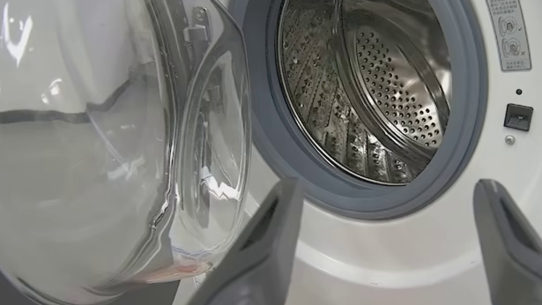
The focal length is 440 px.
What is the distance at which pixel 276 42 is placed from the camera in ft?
2.01

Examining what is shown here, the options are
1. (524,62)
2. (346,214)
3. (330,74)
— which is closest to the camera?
(524,62)

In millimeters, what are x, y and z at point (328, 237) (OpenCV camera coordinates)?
(73, 112, 560)

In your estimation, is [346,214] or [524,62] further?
[346,214]

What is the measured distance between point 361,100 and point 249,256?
812 mm

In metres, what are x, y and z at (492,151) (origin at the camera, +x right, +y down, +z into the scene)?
(0.202, -0.001, 0.368)

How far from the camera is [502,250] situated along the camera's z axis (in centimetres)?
7.5

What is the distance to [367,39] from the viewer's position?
2.747ft

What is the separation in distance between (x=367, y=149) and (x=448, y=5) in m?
0.48

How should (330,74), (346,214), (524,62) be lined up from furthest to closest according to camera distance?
(330,74) > (346,214) > (524,62)

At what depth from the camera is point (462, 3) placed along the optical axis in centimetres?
34.8

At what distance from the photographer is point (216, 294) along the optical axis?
0.08 metres

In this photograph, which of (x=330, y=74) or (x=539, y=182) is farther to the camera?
(x=330, y=74)

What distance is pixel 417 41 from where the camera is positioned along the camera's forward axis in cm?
77.6

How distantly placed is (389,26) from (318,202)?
0.43 m

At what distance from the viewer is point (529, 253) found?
0.07 m

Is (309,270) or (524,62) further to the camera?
(309,270)

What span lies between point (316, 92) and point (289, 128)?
216 millimetres

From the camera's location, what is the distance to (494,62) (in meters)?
0.34

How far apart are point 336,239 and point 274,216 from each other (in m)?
0.47

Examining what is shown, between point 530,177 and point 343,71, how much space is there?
1.808ft

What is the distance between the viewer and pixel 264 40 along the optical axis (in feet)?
1.94

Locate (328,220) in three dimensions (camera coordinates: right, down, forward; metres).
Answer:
(0.072, 0.089, 0.551)
